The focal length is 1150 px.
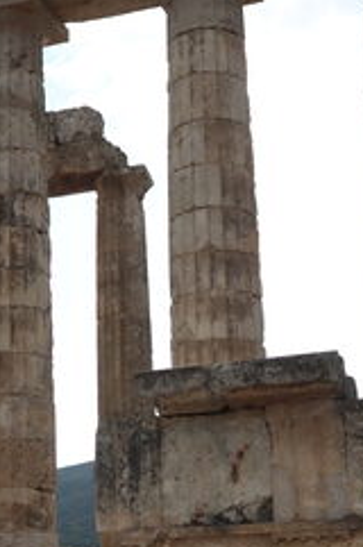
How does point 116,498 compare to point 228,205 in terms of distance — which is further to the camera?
point 228,205

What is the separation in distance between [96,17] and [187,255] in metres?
4.57

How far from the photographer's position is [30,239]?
54.4ft

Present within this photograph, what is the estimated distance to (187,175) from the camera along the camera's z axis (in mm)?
15813

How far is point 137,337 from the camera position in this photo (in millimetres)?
23685

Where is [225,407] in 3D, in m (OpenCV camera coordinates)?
(0.29, 0.87, 7.49)

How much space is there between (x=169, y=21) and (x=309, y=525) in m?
10.9

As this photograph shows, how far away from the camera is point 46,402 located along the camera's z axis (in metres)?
16.2

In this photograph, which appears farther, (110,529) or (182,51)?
(182,51)

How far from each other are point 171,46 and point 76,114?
8.99 m

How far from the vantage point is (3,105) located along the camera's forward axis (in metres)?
17.0

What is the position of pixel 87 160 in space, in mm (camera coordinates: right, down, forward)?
(-1998, -2388, 24517)

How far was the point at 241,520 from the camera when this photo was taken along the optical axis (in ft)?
24.0

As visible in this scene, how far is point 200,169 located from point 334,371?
29.1 ft

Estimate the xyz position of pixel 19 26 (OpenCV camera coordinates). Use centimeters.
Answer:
(-243, -368, 1741)

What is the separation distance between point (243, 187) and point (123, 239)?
8770 mm

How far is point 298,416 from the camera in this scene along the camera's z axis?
7.30 meters

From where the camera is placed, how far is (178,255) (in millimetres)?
15626

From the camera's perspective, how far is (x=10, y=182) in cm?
1664

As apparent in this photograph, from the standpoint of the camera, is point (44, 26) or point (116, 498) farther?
point (44, 26)

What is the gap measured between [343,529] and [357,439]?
1.85ft
